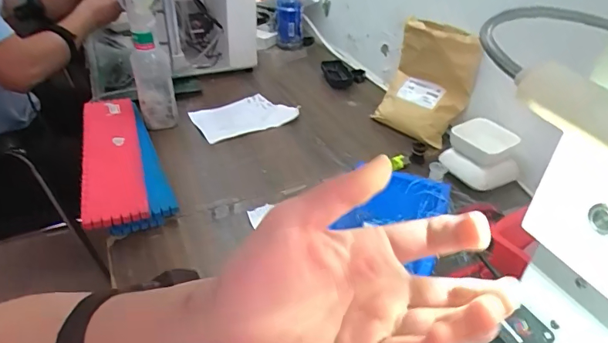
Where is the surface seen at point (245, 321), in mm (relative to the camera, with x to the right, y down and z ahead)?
(-32, 82, 235)

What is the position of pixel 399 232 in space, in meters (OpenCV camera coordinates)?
(0.052, 0.033, 0.238)

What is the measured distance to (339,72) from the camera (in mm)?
1028

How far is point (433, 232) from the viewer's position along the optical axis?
8.93 inches

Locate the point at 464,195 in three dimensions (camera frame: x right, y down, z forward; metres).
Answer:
(0.242, 0.037, 0.654)

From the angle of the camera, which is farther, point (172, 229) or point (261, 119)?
point (261, 119)

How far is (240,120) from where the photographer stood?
87.8 cm

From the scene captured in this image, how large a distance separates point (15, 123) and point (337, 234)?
926mm

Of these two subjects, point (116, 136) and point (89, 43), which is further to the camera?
point (89, 43)

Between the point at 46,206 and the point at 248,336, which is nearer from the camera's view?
the point at 248,336

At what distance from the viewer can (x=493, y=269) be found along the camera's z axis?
1.677ft

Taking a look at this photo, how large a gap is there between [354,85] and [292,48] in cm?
27.4

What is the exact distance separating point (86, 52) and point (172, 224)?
25.93 inches

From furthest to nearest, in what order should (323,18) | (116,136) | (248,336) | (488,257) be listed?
(323,18)
(116,136)
(488,257)
(248,336)

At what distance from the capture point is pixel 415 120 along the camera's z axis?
790mm

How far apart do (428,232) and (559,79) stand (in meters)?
0.094

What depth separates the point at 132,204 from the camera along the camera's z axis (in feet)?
1.793

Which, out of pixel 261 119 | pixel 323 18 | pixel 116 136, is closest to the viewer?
pixel 116 136

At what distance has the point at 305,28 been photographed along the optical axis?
1.180 m

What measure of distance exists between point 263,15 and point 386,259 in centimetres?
114.5

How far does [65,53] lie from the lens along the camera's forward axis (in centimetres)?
81.8

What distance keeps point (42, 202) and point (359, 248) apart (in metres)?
0.838

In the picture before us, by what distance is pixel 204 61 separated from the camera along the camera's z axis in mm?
990
